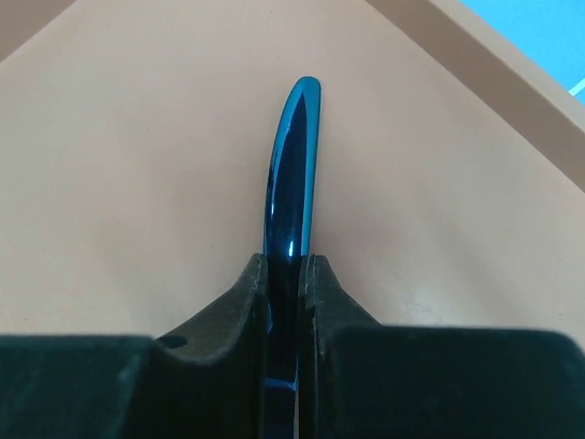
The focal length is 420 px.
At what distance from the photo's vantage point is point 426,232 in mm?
152

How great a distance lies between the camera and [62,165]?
6.59 inches

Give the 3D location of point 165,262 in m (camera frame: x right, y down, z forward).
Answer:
(-0.047, 0.016, 0.159)

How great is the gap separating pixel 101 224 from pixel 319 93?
97 millimetres

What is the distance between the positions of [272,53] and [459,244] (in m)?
0.103

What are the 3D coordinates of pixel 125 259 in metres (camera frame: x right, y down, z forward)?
(-0.062, 0.015, 0.160)

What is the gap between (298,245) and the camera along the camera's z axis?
147 mm

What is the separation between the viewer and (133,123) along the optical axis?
167mm

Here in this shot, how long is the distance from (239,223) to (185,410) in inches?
4.74

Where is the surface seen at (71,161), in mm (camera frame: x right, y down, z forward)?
(-86, -23, 167)

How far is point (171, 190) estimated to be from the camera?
0.162m

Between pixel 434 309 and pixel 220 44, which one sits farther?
pixel 220 44

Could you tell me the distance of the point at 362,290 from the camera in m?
0.151

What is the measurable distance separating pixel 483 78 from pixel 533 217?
53mm

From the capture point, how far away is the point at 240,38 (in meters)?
0.168

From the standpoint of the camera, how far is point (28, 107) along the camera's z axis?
0.564 ft

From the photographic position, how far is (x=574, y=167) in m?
0.143

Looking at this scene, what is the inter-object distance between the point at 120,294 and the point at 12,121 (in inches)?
3.30

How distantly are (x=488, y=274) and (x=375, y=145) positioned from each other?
6.2 cm
